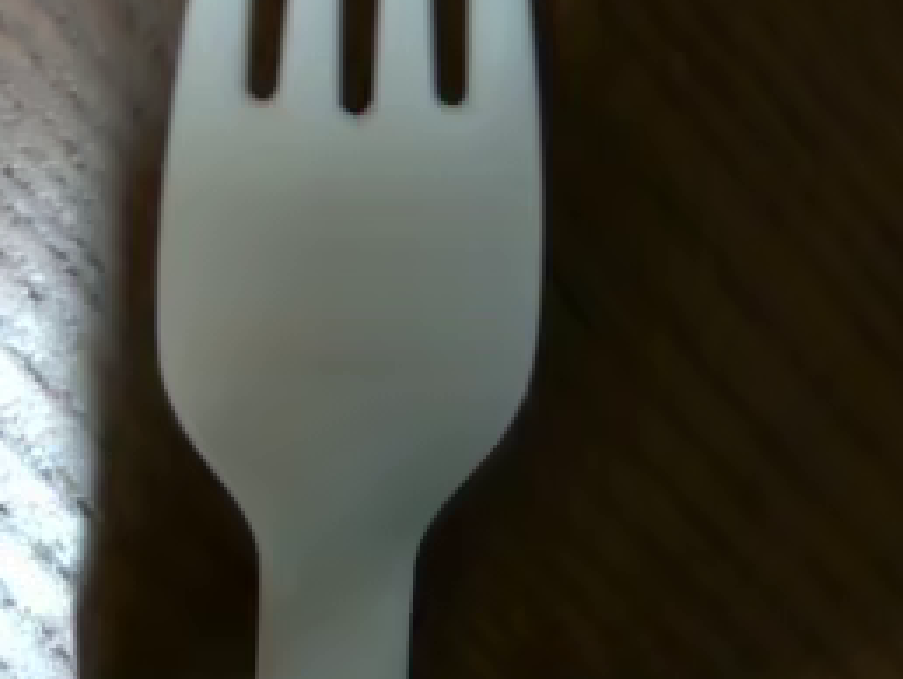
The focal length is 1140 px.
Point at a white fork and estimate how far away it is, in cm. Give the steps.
Location: (351, 222)
Edges: (159, 353), (533, 353)
Size in the image = 533 - 159 = 374 px
True size ≈ 2.6 cm
Depth = focal length · true size / size in the image = 1140 · 2.6 / 374 = 7.9 cm
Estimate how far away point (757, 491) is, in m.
0.092
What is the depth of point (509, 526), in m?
0.094
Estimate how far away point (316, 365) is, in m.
0.079
